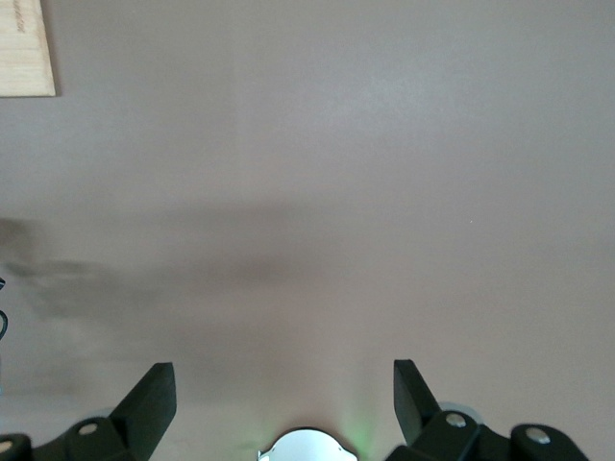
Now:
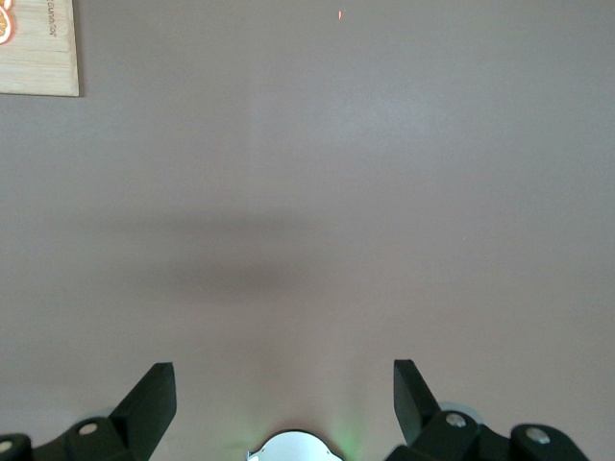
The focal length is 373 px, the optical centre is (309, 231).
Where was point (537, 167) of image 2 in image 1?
[547, 141]
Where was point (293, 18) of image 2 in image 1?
out of view
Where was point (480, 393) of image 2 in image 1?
[496, 381]
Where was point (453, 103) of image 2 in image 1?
[452, 77]
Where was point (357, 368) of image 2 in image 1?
[366, 362]
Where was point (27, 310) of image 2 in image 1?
[23, 321]
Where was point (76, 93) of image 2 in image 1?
[52, 93]
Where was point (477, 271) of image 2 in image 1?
[486, 255]
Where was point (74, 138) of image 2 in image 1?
[55, 141]
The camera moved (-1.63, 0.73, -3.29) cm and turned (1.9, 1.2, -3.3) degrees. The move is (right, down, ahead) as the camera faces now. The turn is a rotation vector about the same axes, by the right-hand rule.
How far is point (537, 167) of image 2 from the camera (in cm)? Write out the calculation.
Match in image 1: (547, 141)
Lens distortion: small
Corrected for the turn = (547, 141) rotated by (-1.9, -1.2, 3.3) degrees = (539, 168)
Disparity in x = 539 − 537 = 2 px, too small to triangulate
Depth ≈ 61.7 cm
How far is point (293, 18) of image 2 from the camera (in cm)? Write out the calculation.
Match in image 1: out of view, so can't triangulate
Depth ≈ 58.0 cm
